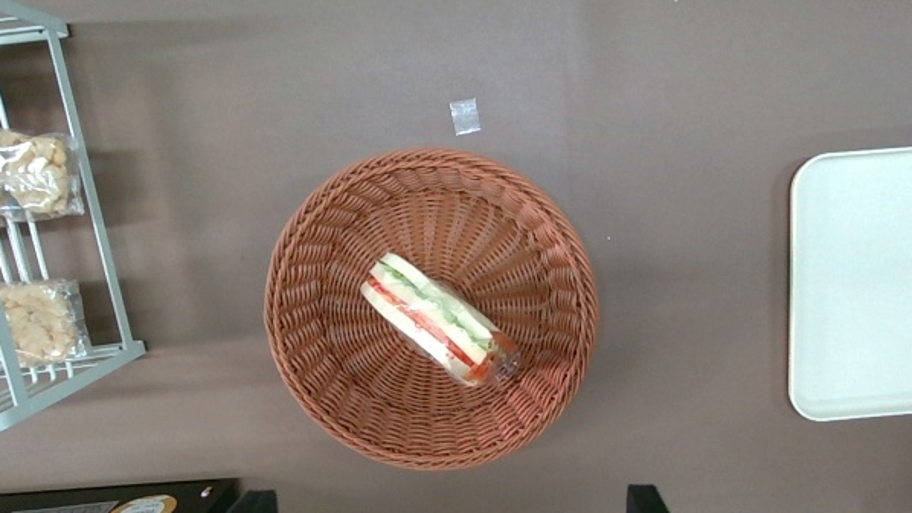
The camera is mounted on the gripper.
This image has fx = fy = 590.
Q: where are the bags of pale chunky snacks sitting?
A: on the rack at the left
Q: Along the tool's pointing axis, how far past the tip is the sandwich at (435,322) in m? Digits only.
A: 0.316
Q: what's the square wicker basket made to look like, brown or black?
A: The wicker basket is round, not square, and it's reddish-brown.
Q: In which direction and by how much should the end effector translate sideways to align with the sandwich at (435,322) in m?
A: left by 0.032
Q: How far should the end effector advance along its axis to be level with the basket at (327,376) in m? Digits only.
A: 0.390
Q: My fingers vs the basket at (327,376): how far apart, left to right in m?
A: left by 0.144
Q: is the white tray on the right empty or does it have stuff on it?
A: empty
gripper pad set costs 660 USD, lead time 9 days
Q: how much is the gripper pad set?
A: 660 USD
